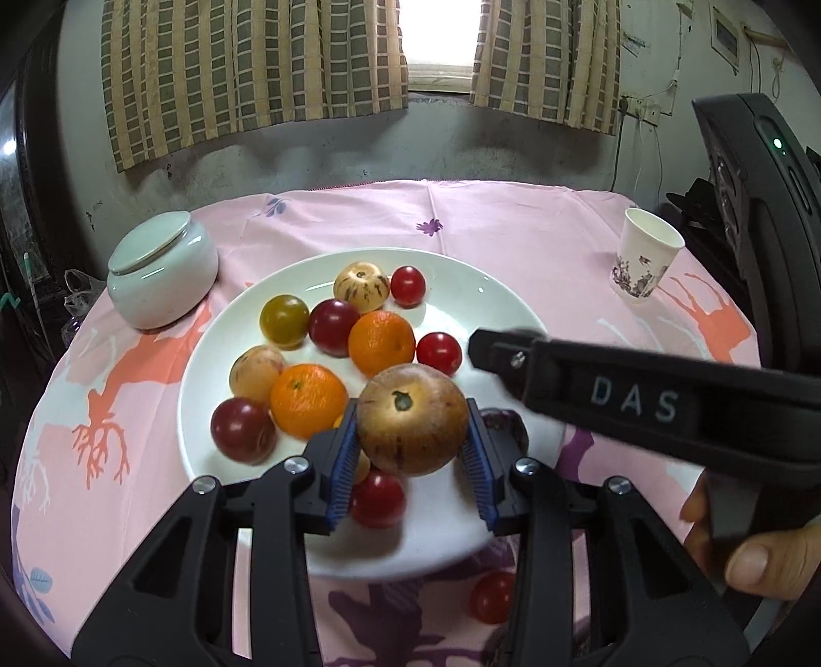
**Question:** Is the round tan-brown fruit @ 411,411 thinner than 2.9 inches across? (yes/no)
**Answer:** yes

**Question:** Image-space vertical direction needed to move the red cherry tomato @ 409,288 onto the round tan-brown fruit @ 411,411: up or down?
**Answer:** down

**Question:** Hey, can you tell me if the red cherry tomato @ 409,288 is narrower than 2.2 inches? (yes/no)
**Answer:** yes

**Question:** Hey, the place where the red fruit @ 332,320 is: how would the white plate @ 440,531 have to move to get there, in the camera's left/right, up/down and forward/back? No need to be exact.
**Answer:** left: 3 inches, then up: 4 inches, then forward: 3 inches

